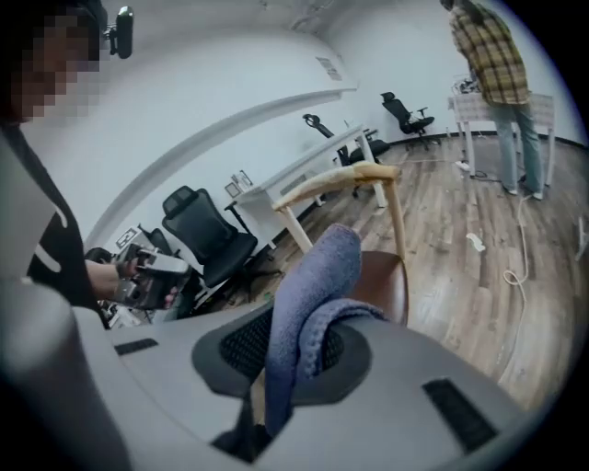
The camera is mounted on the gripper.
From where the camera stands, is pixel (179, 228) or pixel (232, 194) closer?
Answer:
Pixel (179, 228).
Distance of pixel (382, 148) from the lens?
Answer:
113 cm.
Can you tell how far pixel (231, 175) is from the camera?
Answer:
134 cm.
